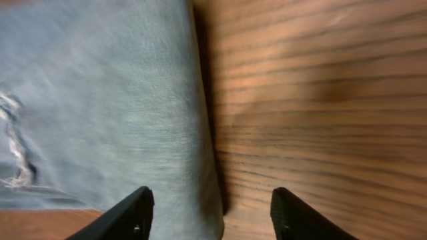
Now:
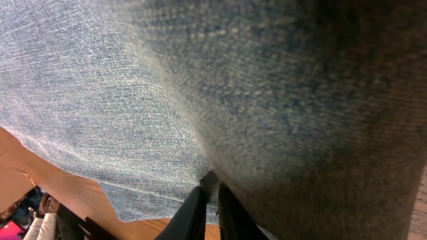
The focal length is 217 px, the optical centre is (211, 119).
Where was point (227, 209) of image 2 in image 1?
on the gripper
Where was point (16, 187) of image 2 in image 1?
out of view
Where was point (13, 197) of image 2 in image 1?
out of view
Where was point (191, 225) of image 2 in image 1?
on the gripper
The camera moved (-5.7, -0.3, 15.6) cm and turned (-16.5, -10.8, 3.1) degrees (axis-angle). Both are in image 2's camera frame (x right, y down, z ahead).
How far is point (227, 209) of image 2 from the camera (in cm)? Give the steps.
Match in image 1: it moves with the camera, so can't triangulate
Estimated depth: about 7.2 cm
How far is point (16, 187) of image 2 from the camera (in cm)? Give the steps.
Match in image 1: out of view, so can't triangulate
Estimated depth: about 72.3 cm
